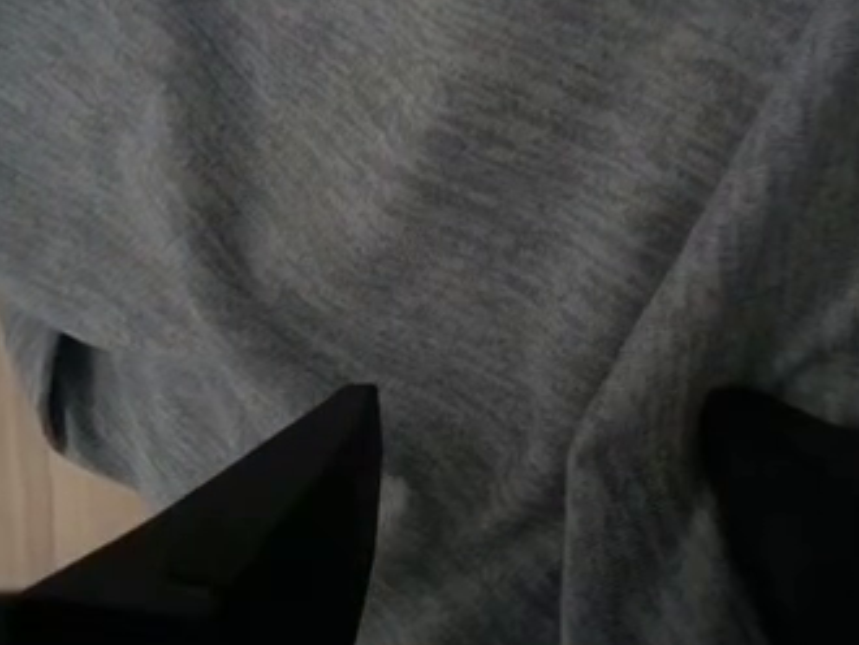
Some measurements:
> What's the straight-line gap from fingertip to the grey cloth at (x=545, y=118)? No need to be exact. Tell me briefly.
Around 41 mm, I'd say.
